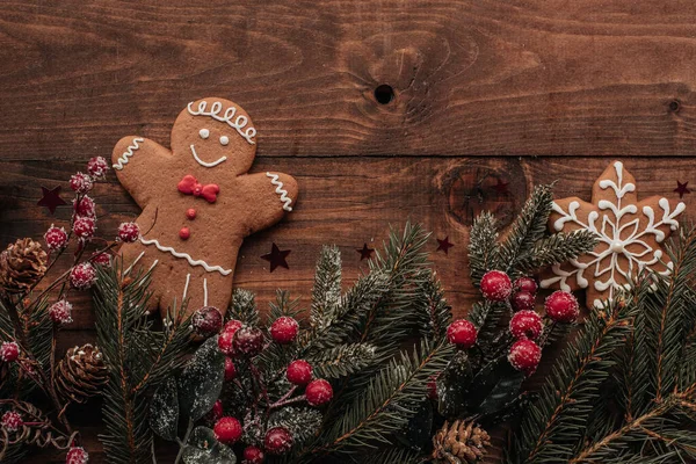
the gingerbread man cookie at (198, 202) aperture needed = 4 in
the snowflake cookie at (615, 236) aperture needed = 3 in
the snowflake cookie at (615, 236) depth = 26 in
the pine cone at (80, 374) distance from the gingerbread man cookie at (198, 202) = 5 in
